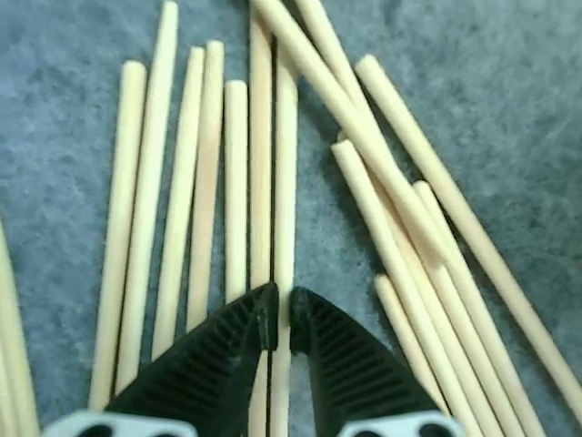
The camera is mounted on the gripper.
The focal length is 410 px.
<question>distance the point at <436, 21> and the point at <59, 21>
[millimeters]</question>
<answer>approximately 96 mm</answer>
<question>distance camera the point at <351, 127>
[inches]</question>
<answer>approximately 4.2 in</answer>
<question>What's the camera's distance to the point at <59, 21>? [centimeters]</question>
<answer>approximately 10.4 cm</answer>
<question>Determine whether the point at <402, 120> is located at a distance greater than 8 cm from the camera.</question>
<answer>yes</answer>
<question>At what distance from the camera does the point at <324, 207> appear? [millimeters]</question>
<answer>approximately 116 mm</answer>
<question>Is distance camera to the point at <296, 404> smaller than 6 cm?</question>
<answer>no</answer>
